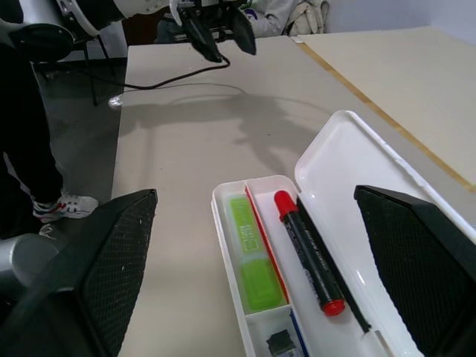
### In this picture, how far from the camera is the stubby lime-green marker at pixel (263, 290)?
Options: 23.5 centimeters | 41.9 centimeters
23.5 centimeters

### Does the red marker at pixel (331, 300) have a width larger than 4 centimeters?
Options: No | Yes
No

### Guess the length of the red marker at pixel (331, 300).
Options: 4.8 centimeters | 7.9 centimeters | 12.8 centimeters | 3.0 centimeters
12.8 centimeters

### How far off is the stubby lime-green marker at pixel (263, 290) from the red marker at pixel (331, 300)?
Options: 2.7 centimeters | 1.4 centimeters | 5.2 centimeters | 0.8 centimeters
5.2 centimeters

